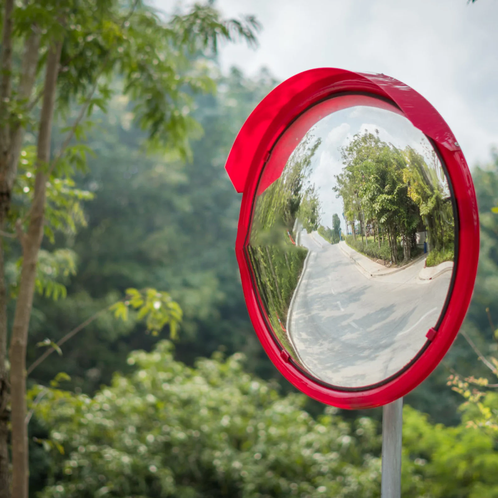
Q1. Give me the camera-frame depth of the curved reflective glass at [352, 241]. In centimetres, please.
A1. 171.1 centimetres, roughly.

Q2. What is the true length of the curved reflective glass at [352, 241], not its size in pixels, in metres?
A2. Roughly 0.699 metres at its longest.

